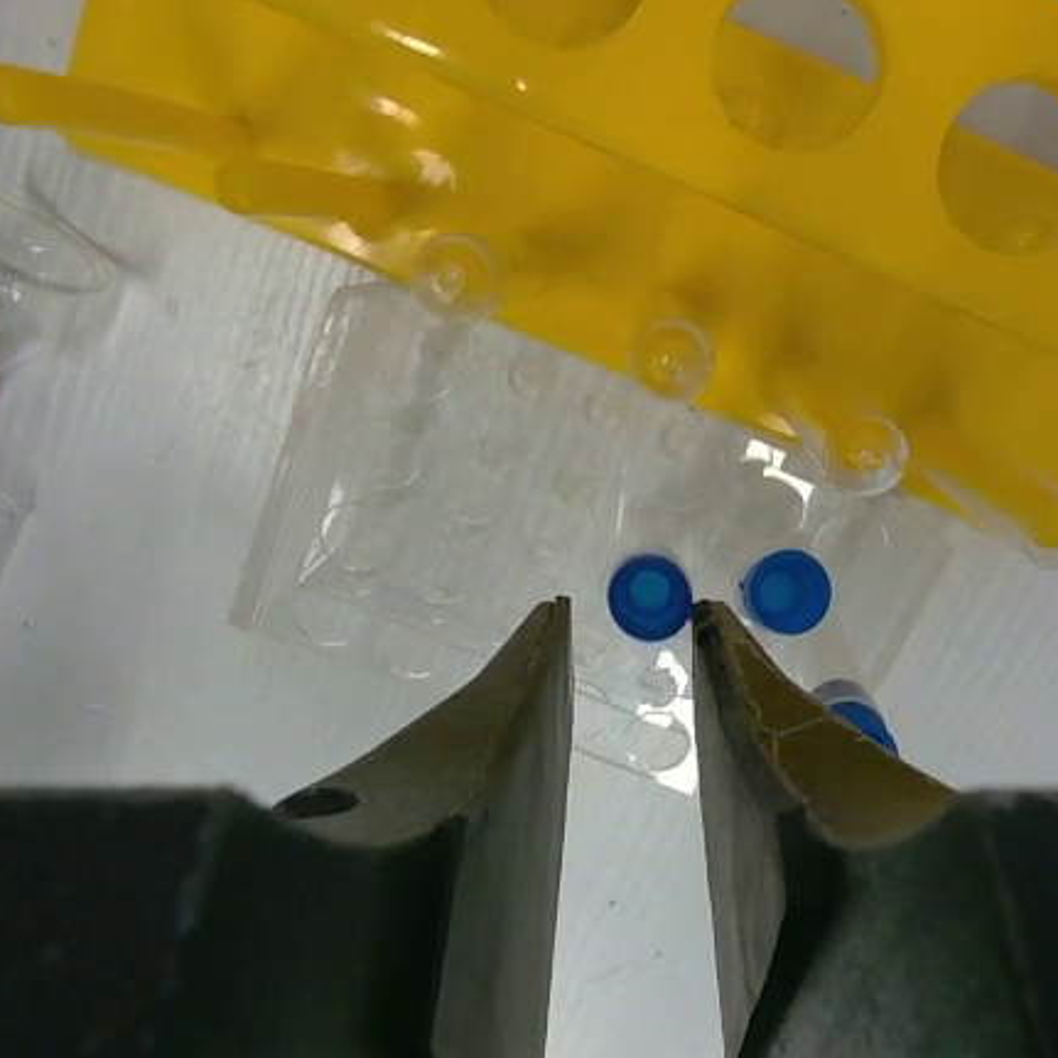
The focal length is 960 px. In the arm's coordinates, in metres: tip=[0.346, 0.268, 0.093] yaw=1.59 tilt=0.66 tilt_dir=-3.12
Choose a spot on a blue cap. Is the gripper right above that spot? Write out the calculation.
Blue cap: pixel (784, 583)
Spot straight below the gripper: (633, 619)
Offset right in the image ~ 0.022 m
Offset up in the image ~ 0.007 m
Image right, in the arm's axes = (cos(yaw), sin(yaw)) = (cos(1.59), sin(1.59)) = (-0.019, 1.000)
Image up, in the arm's axes = (-sin(yaw), cos(yaw)) = (-1.000, -0.019)
Move = offset right * image right + offset up * image up = 0.022 * (-0.019, 1.000) + 0.007 * (-1.000, -0.019) = (-0.007, 0.022) m
Goal = tip + move = (0.346, 0.268) + (-0.007, 0.022) = (0.339, 0.290) m
Length of the move = sqrt((-0.007)**2 + 0.022**2) = 0.023 m
Lined up (within 0.02 m)? 0.023 >= 0.02, so no
